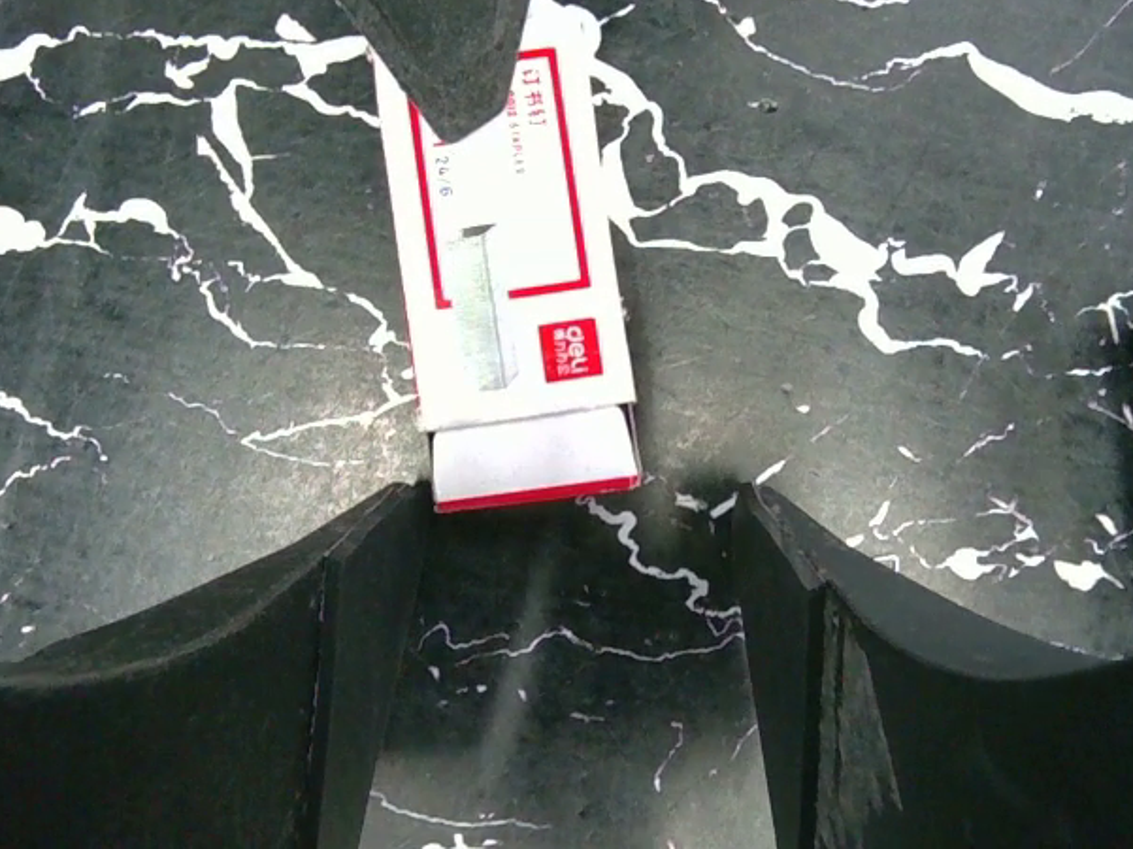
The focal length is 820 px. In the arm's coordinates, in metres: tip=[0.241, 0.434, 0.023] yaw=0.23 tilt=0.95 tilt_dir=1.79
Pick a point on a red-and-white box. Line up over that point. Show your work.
Red-and-white box: pixel (500, 225)
Spot straight below the gripper: (573, 501)
Gap right in the picture ~ -0.012 m
Gap up in the picture ~ 0.047 m
Picture right, in the arm's axes = (cos(yaw), sin(yaw)) = (cos(0.23), sin(0.23)) = (0.974, 0.228)
Picture up, in the arm's axes = (-sin(yaw), cos(yaw)) = (-0.228, 0.974)
Move = gap right * picture right + gap up * picture up = -0.012 * (0.974, 0.228) + 0.047 * (-0.228, 0.974) = (-0.022, 0.043) m
Goal = tip + move = (0.241, 0.434) + (-0.022, 0.043) = (0.219, 0.477) m
Length of the move = sqrt((-0.022)**2 + 0.043**2) = 0.048 m
Lined up before moving (within 0.02 m)? 0.048 >= 0.02, so no
